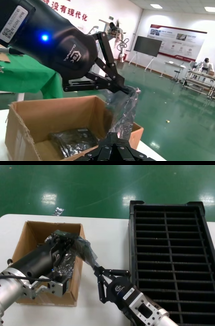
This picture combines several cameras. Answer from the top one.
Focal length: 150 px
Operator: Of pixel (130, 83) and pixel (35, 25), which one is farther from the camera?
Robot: Pixel (130, 83).
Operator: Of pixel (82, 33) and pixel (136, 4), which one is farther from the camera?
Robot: Pixel (136, 4).
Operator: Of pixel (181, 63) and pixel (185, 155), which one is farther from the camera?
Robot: Pixel (181, 63).
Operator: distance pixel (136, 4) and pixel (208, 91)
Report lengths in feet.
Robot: 18.1 feet.
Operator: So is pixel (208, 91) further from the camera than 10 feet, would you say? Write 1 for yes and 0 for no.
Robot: 1
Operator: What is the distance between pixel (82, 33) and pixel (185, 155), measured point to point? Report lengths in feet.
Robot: 7.4 feet.
